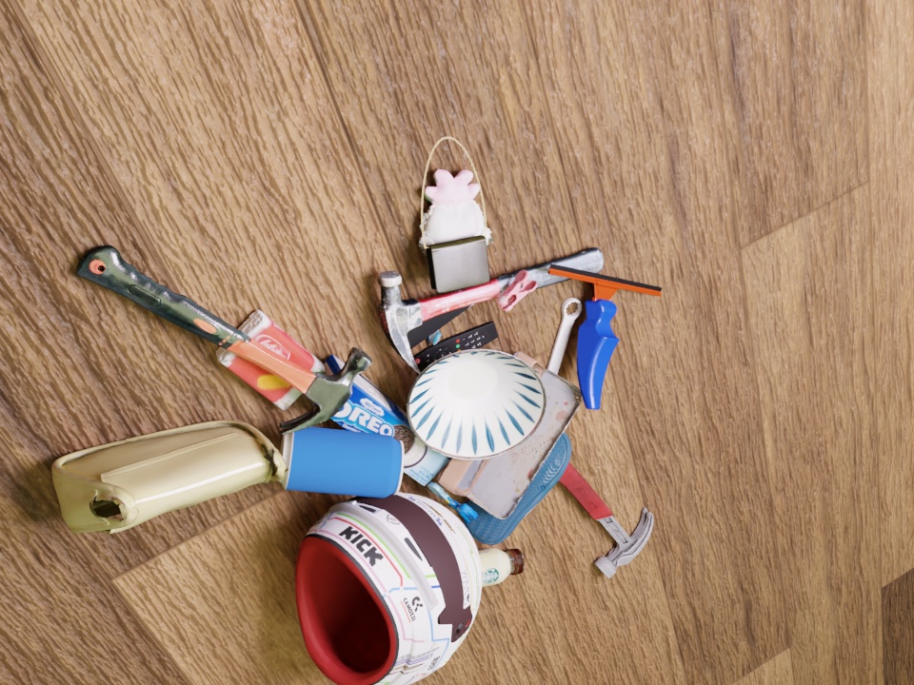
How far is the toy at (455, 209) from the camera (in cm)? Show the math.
Edge pixels: (440, 168), (440, 243)
Physical span parallel to the image plane ≈ 9.2 cm
Span in the image = 243 - 168 = 75 px
Focal length ≈ 870 px
Depth = focal length * physical span / span in the image = 870 * 9.2 / 75 = 106.7 cm
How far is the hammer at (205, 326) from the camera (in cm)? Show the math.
Edge pixels: (76, 266), (353, 382)
Physical span parallel to the image plane ≈ 34.1 cm
Span in the image = sqrt((353 - 76)^2 + (382 - 266)^2) = 300 px
Depth = focal length * physical span / span in the image = 870 * 34.1 / 300 = 98.9 cm
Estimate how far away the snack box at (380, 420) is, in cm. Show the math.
Edge pixels: (325, 363), (445, 465)
Physical span parallel to the image plane ≈ 20.8 cm
Span in the image = sqrt((445 - 325)^2 + (465 - 363)^2) = 157 px
Depth = focal length * physical span / span in the image = 870 * 20.8 / 157 = 115.3 cm
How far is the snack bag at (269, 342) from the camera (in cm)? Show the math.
Edge pixels: (252, 311), (323, 371)
Physical span parallel to the image plane ≈ 11.3 cm
Span in the image = sqrt((323 - 252)^2 + (371 - 311)^2) = 93 px
Depth = focal length * physical span / span in the image = 870 * 11.3 / 93 = 105.7 cm
